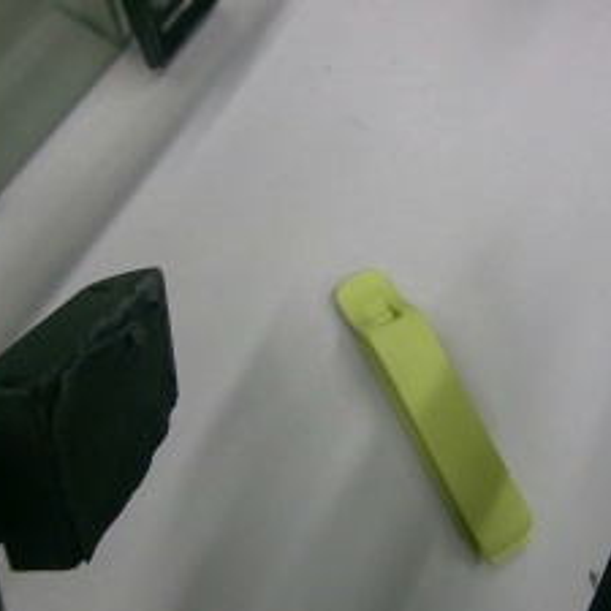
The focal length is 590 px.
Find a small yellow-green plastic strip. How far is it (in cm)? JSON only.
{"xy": [435, 408], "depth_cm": 12.2}
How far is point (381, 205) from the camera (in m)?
0.14
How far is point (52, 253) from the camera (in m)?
0.12
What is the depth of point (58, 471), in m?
0.07
